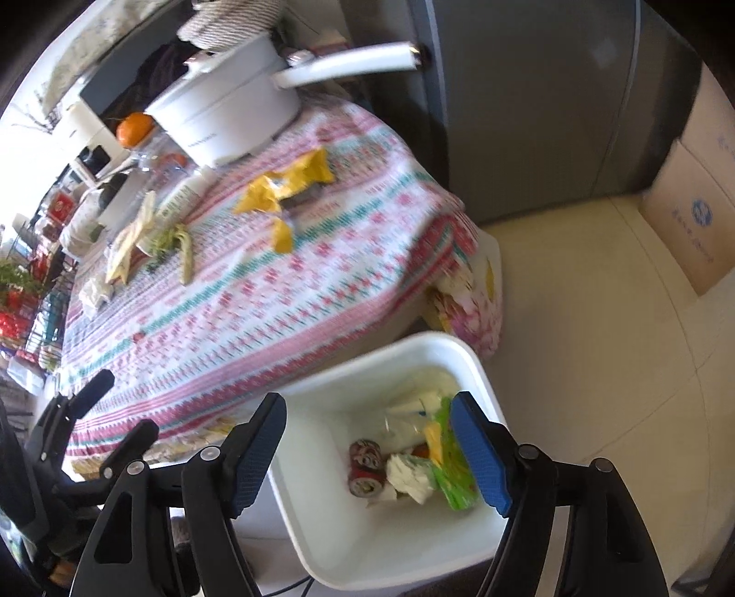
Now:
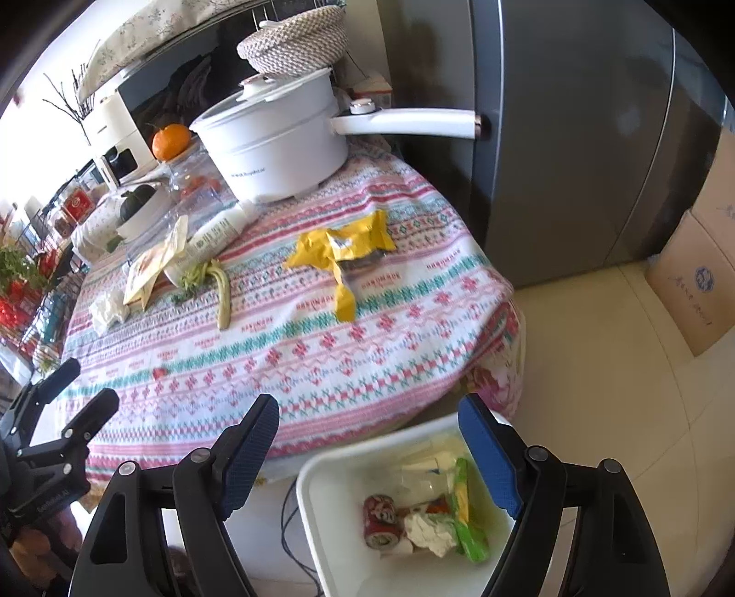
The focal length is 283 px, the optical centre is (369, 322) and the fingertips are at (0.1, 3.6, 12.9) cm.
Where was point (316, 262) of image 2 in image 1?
[259, 205]
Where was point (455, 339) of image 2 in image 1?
[388, 254]
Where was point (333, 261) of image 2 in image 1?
[274, 201]
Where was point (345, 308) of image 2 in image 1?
[282, 241]
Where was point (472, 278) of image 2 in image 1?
[407, 193]
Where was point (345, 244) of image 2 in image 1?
[282, 183]
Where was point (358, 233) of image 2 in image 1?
[294, 171]
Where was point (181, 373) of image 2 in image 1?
[154, 332]
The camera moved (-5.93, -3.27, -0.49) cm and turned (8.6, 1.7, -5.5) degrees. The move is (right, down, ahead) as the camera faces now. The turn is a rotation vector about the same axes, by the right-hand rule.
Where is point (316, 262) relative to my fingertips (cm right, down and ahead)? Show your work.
In image 1: (259, 205)
Lens distortion: too large to triangulate
Depth ~ 28.3 cm
Right of the camera ~ -5.5 cm
Down from the camera ~ -6.2 cm
Offset = (right, down, depth) - fingertips = (-5.5, -6.2, 28.3) - (0.1, 3.6, 12.9) = (-5.6, -9.8, 15.4) cm
Between the fingers? no
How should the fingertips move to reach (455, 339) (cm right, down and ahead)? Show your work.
In image 1: (388, 254)
Lens distortion: small
Without the rotation = (388, 254) rotated by (-8.6, -1.7, 5.5) degrees = (383, 299)
Shift in x = 383 - 455 = -72 px
Pixels from centre = 383 - 369 = 14 px
Depth = (focal length * move right - pixels from centre * move ahead) / shift = (283 * (-5.93) - 14 * (-0.49)) / (-72) = (-1678.19 - (-6.86)) / (-72) = -1671.33 / (-72) = 23.2 cm
Right of the camera ~ 7.3 cm
Down from the camera ~ 1.4 cm
Offset = (right, down, depth) - fingertips = (7.3, 1.4, 23.2) - (0.1, 3.6, 12.9) = (7.2, -2.2, 10.3) cm
Between the fingers? no
